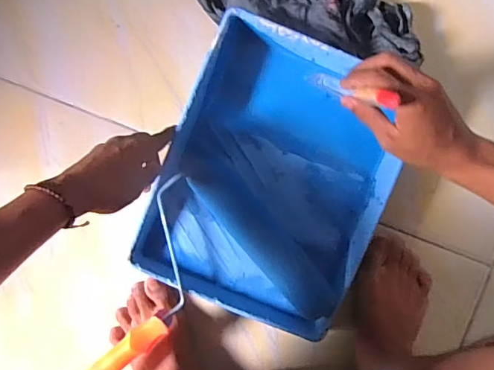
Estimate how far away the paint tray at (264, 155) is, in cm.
54.7
